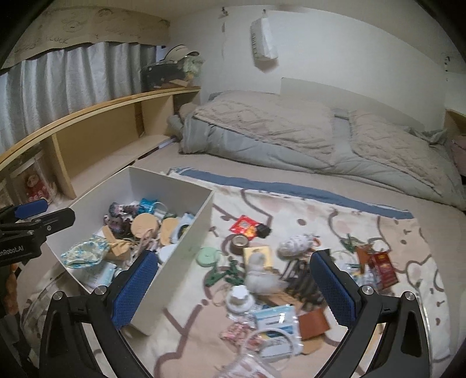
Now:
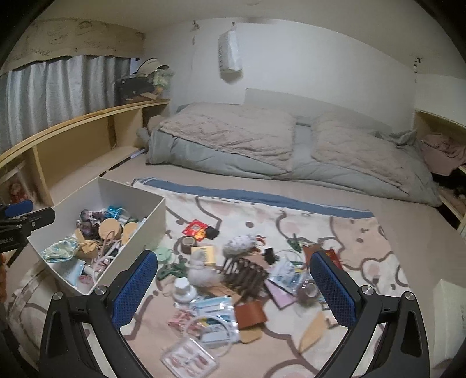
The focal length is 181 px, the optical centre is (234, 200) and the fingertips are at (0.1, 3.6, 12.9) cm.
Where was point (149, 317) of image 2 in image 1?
[198, 331]
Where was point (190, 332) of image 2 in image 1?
[248, 347]
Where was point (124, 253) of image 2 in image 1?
[173, 256]
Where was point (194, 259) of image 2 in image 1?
[252, 263]
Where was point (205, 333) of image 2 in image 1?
[266, 348]
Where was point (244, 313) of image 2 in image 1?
[307, 322]
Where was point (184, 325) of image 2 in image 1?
[241, 339]
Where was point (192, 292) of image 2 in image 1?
[250, 301]
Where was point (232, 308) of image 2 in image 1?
[295, 318]
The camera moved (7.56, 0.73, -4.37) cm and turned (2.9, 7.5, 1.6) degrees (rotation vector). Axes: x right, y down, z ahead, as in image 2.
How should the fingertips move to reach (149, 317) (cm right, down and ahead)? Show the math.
In image 1: (198, 331)
Lens distortion: too large to triangulate
Estimated depth ≈ 25.2 cm
Right of the camera ≈ -15.6 cm
Down from the camera ≈ 21.5 cm
From the fingertips = (right, down, depth) - fingertips = (-15.6, 21.5, 25.2) - (0.1, 3.6, 12.9) = (-15.7, 17.9, 12.3) cm
Between the fingers? no
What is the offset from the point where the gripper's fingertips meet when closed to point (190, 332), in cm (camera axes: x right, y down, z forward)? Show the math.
In image 1: (248, 347)
Lens distortion: too large to triangulate
Estimated depth ≈ 23.4 cm
Right of the camera ≈ -7.4 cm
Down from the camera ≈ 22.2 cm
From the fingertips = (right, down, depth) - fingertips = (-7.4, 22.2, 23.4) - (0.1, 3.6, 12.9) = (-7.5, 18.6, 10.5) cm
Between the fingers? no
